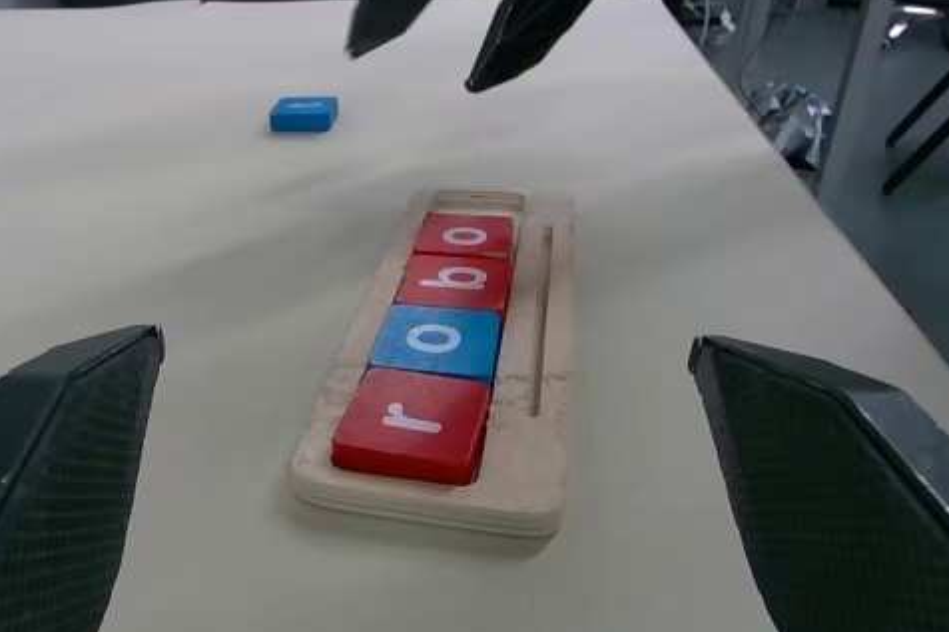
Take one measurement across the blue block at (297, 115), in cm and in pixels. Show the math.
Real size ≈ 3.5 cm
Edges: (270, 115), (337, 115)
Size in the image = 337 - 270 = 67 px
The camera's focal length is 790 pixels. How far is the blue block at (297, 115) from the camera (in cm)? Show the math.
Distance from the camera = focal length · real size / size in the image = 790 · 3.5 / 67 = 41.3 cm
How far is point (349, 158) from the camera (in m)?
0.37
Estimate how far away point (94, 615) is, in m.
0.08
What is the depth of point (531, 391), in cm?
20.1
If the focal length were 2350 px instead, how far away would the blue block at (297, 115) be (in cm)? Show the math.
Distance from the camera = focal length · real size / size in the image = 2350 · 3.5 / 67 = 122.8 cm
